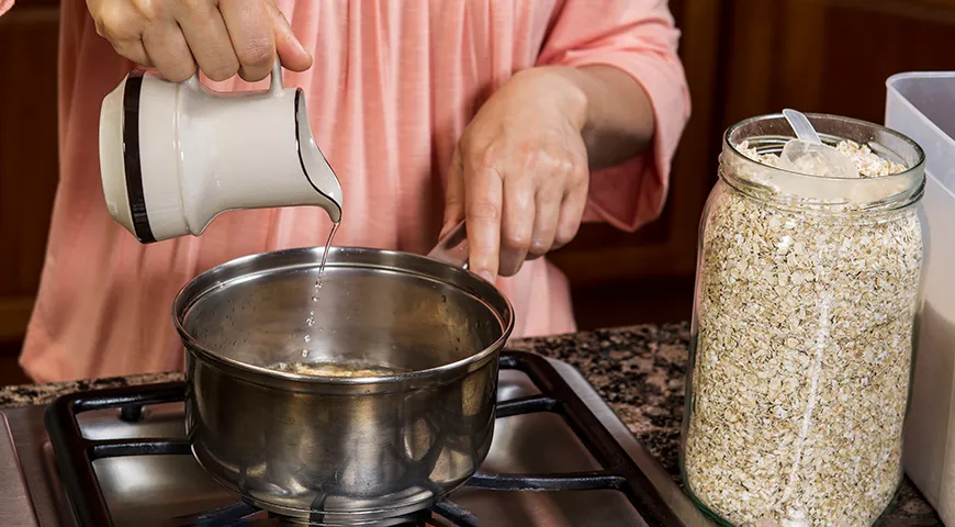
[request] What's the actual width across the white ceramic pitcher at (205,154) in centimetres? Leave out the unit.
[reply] 8
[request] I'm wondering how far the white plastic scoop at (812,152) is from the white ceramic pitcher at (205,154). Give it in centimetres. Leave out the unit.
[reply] 31
